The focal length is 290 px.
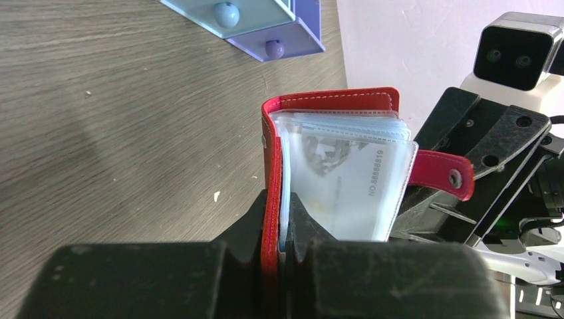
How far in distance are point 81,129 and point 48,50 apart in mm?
42

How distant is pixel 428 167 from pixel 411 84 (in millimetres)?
559

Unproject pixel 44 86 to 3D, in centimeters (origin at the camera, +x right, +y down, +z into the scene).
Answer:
(-12.1, -3.7, 14.5)

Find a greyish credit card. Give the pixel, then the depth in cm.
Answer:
(346,190), 13.4 cm

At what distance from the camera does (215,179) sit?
26.0 cm

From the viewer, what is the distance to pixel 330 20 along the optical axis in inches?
22.42

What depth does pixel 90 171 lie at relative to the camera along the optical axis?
6.47 inches

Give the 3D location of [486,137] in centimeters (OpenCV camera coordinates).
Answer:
(12.8, -1.4, 17.8)

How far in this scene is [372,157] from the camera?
128 mm

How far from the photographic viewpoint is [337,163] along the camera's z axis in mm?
131

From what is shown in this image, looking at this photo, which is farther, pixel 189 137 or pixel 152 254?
pixel 189 137

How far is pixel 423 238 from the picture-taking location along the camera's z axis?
0.590 feet

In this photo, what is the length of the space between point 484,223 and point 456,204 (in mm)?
25

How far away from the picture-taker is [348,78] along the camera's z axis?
0.686 meters

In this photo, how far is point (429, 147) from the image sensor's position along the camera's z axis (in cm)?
18.7

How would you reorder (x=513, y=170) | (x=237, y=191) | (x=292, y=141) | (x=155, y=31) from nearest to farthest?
(x=292, y=141)
(x=513, y=170)
(x=155, y=31)
(x=237, y=191)

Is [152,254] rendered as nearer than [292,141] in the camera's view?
Yes

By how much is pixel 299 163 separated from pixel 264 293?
0.066 m
